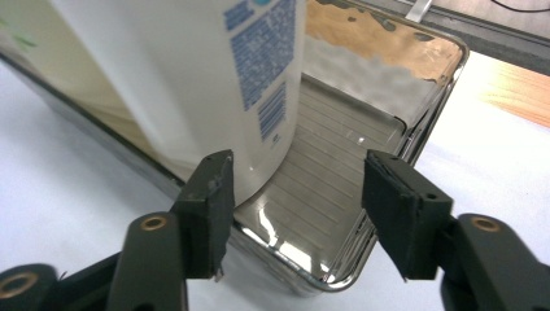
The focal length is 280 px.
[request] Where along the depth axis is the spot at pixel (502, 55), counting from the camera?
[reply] From the lens, the spot at pixel (502, 55) is about 116.4 cm away.
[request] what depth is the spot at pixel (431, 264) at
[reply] The z-distance from the camera to the spot at pixel (431, 264) is 7.4 cm.
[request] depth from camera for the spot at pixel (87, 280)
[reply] The spot at pixel (87, 280) has a depth from the camera of 6.0 cm.
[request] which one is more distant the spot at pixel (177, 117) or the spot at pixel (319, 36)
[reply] Between the spot at pixel (177, 117) and the spot at pixel (319, 36), the greater distance from the camera belongs to the spot at pixel (319, 36).
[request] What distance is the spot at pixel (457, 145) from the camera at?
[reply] In camera coordinates, the spot at pixel (457, 145) has a depth of 20.9 cm.
